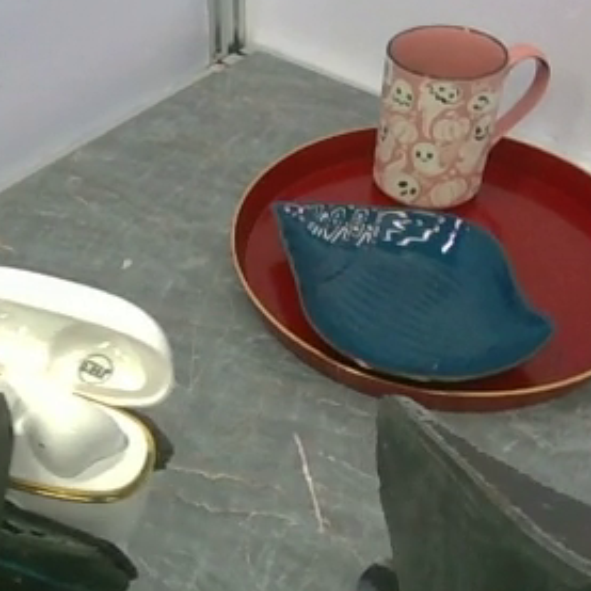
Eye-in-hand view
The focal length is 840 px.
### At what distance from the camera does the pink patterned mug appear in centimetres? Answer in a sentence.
I'd estimate 59.3 cm.

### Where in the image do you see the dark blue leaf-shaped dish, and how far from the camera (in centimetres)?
x=412, y=289, 57.0 cm

